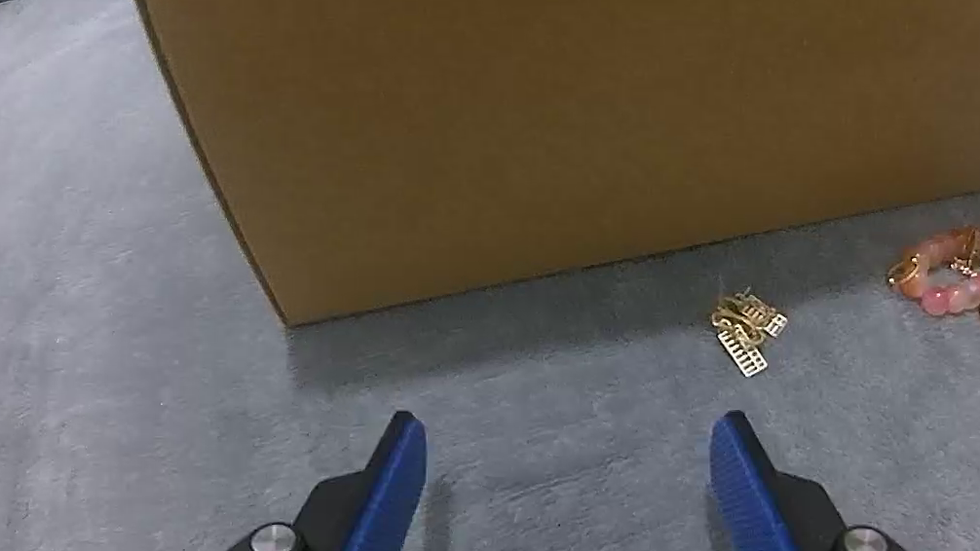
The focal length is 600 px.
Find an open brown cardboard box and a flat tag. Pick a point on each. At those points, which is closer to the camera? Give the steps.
Open brown cardboard box: at (589, 65), depth ≈ 12.2 cm
Flat tag: at (745, 326), depth ≈ 16.6 cm
Depths: 12.2 < 16.6
Closer to the camera: open brown cardboard box
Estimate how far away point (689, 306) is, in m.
0.171
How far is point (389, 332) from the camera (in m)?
0.164
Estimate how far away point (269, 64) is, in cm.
10.2
